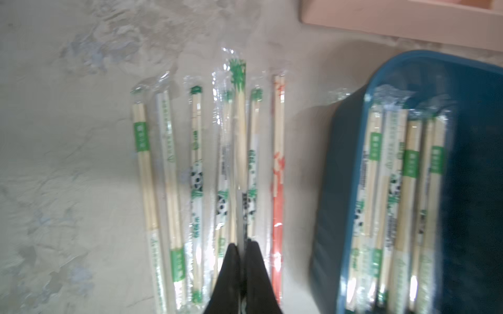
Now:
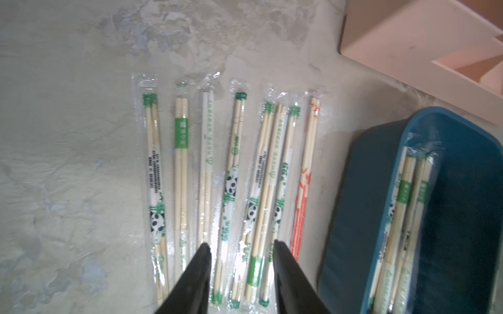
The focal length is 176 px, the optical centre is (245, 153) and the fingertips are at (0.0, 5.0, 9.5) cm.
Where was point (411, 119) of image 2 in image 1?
[376, 75]
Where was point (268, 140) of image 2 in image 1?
[230, 129]
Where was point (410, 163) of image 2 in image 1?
[414, 128]
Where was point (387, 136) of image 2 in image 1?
[355, 102]
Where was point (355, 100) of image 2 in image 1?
[329, 68]
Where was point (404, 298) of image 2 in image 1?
[428, 292]
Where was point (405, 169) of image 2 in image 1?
[408, 136]
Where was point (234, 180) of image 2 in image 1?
[198, 175]
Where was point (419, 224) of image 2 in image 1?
[437, 200]
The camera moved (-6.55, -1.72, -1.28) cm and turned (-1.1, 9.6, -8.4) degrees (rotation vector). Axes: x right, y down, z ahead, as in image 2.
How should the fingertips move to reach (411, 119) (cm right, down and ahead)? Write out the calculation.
Match in image 1: (376, 75)
Lens distortion: small
Corrected for the turn = (376, 75) rotated by (1.1, -9.6, 8.4) degrees = (345, 95)
Disparity in x = 345 - 411 = -66 px
Pixels from centre = 345 - 245 = 100 px
Depth = (focal length * move right - pixels from centre * move ahead) / disparity = (176 * (-6.55) - 100 * (-1.28)) / (-66) = (-1152.8 - (-128)) / (-66) = -1024.8 / (-66) = 15.5 cm
Right of the camera: about 14.7 cm
Down from the camera: about -2.8 cm
Offset = (right, down, depth) - fingertips = (14.7, -2.8, 15.5) - (0.0, 5.0, 9.5) = (14.7, -7.8, 6.0) cm
Between the fingers? no
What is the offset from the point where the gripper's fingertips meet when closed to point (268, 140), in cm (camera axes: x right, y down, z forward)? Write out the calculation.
Match in image 1: (230, 129)
Lens distortion: small
Corrected for the turn = (230, 129) rotated by (1.1, -9.6, 8.4) degrees = (204, 121)
Disparity in x = 204 - 268 = -64 px
Pixels from centre = 204 - 245 = -41 px
Depth = (focal length * move right - pixels from centre * move ahead) / disparity = (176 * (-6.55) - (-41) * (-1.28)) / (-64) = (-1152.8 - 52.48) / (-64) = -1205.28 / (-64) = 18.8 cm
Right of the camera = (x - centre x) * depth / focal length = (268 - 245) * 18.8 / 176 = 2.5 cm
Down from the camera = (y - centre y) * depth / focal length = (140 - 153) * 18.8 / 176 = -1.4 cm
Offset = (right, down, depth) - fingertips = (2.5, -1.4, 18.8) - (0.0, 5.0, 9.5) = (2.5, -6.4, 9.3) cm
Between the fingers? no
